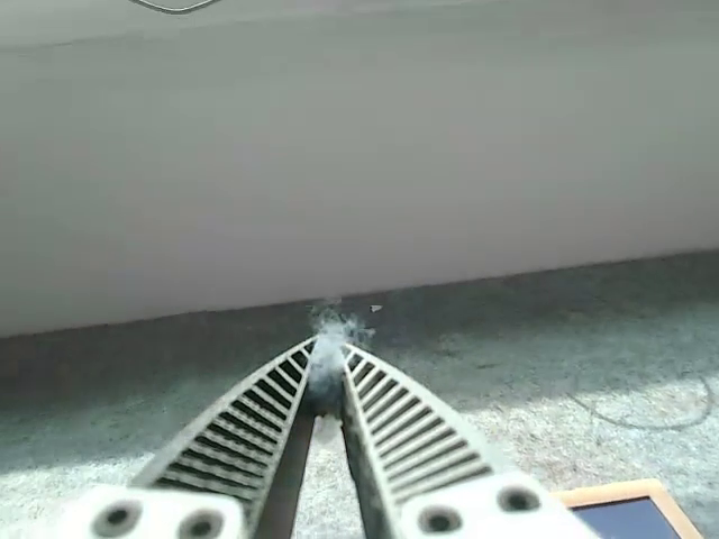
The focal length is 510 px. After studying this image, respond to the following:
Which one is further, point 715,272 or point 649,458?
point 715,272

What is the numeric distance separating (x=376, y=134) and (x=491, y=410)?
8.87 inches

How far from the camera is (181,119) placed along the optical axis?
0.385 m

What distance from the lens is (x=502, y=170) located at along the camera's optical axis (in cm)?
43.1

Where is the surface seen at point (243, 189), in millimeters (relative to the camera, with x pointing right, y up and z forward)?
(-95, 66, 416)

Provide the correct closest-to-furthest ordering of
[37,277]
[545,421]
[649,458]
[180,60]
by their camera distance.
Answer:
[649,458], [545,421], [180,60], [37,277]

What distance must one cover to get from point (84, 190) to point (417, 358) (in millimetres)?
294

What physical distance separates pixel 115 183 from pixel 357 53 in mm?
215

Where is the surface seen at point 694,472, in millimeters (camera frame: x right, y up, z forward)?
(181, -109, 273)

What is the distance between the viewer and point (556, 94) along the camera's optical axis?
15.93 inches

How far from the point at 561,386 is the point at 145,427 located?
0.284 m

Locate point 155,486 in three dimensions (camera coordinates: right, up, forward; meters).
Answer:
(-0.032, -0.034, 0.079)

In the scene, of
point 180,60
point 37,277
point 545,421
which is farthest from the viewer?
point 37,277

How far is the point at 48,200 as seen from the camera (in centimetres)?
40.6

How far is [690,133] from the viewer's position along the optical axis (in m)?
0.432

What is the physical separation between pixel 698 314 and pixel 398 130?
0.921 feet

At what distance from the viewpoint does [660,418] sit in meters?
0.310

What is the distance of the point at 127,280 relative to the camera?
447mm

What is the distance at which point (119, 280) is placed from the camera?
44.6cm

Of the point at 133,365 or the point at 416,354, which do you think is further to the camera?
the point at 133,365

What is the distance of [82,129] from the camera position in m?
0.382

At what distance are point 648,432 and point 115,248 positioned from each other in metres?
0.416

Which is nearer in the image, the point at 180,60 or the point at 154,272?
the point at 180,60
